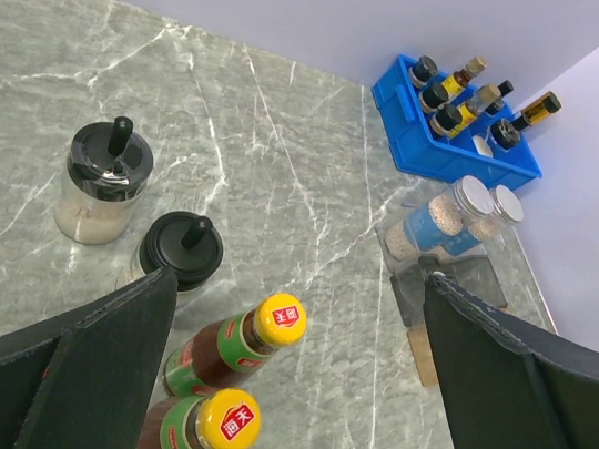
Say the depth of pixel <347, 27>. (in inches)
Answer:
27.3 inches
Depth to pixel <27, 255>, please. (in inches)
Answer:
15.2 inches
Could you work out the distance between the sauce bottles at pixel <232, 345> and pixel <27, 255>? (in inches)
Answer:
8.7 inches
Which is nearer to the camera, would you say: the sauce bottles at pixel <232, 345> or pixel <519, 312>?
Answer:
the sauce bottles at pixel <232, 345>
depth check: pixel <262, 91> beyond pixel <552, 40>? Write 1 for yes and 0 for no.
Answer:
0
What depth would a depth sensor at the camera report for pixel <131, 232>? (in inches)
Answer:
17.5 inches
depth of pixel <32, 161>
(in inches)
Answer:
16.8 inches
